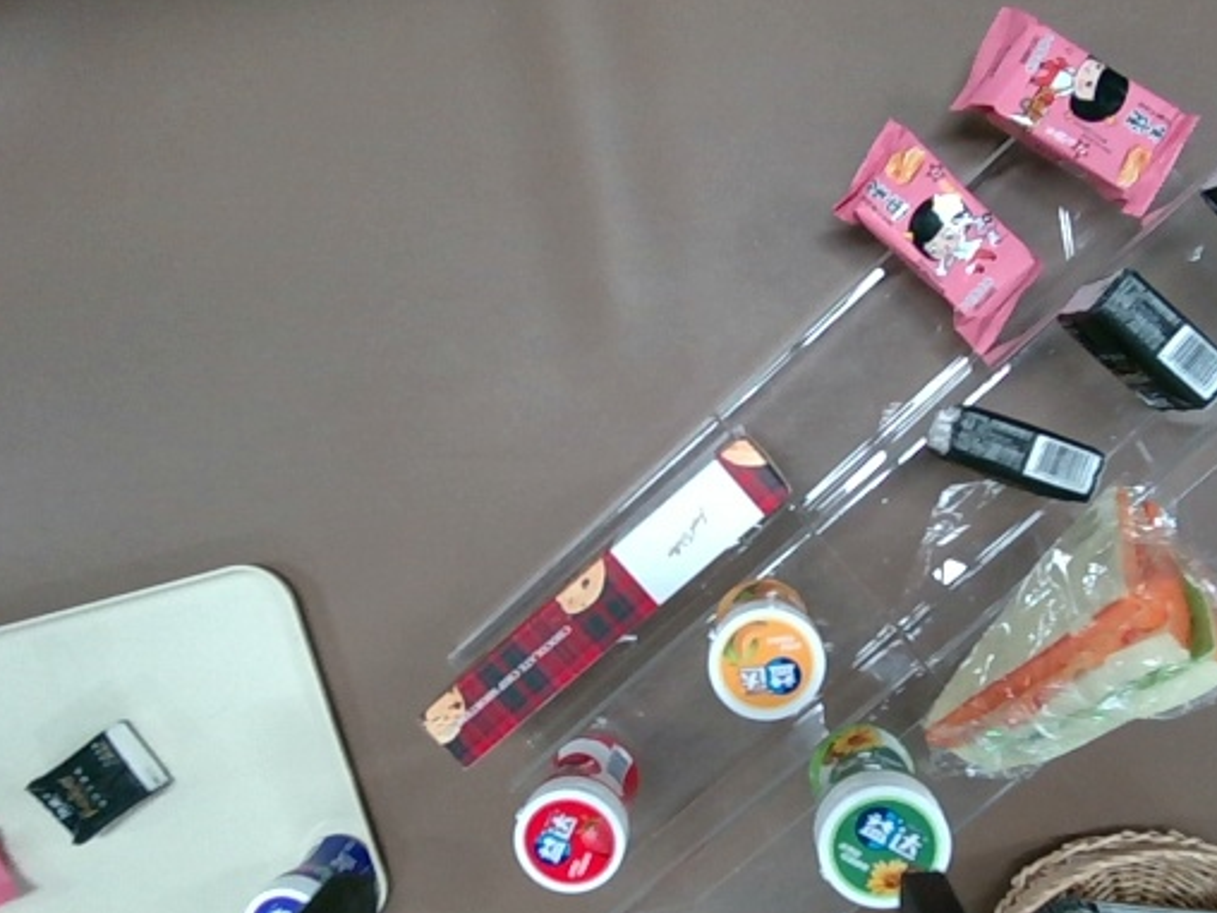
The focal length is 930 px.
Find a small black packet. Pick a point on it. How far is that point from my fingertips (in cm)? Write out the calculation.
Where the fingertips would meet: pixel (647, 884), depth ≈ 15.5 cm
Small black packet: pixel (111, 775), depth ≈ 61.2 cm
Ahead = object depth - fingertip depth = 61.2 - 15.5 = 45.7 cm
Right of the fingertips ≈ -38.8 cm
Down from the fingertips ≈ 8.6 cm
Total distance = √(ahead² + right² + down²) = √(45.7² + (-38.8)² + 8.6²) = 60.6 cm
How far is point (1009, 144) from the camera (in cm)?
55.1
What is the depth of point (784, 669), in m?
0.434
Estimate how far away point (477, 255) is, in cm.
57.7
